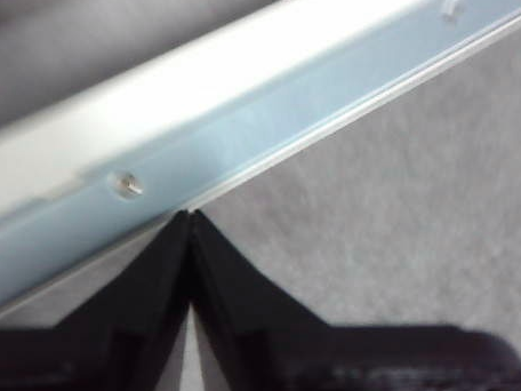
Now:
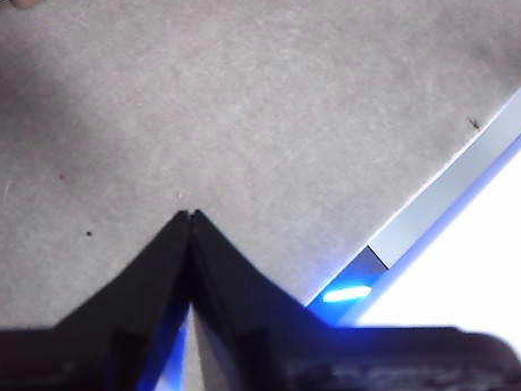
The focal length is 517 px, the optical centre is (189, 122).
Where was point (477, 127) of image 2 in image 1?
out of view
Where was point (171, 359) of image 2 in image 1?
on the gripper
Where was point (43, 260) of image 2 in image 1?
out of view
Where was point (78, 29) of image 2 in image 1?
hidden
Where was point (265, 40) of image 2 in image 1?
[502, 289]
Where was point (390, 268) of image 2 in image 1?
out of view
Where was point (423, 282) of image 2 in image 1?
out of view
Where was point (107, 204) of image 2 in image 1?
out of view
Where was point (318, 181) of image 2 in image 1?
out of view
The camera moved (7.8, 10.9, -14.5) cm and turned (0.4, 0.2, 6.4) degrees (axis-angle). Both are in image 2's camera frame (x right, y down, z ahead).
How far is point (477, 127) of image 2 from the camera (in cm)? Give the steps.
Same point in image 1: out of view, so can't triangulate
Depth ≈ 36.1 cm
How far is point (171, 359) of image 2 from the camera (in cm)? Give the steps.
Same point in image 1: it moves with the camera, so can't triangulate
Depth ≈ 9.8 cm
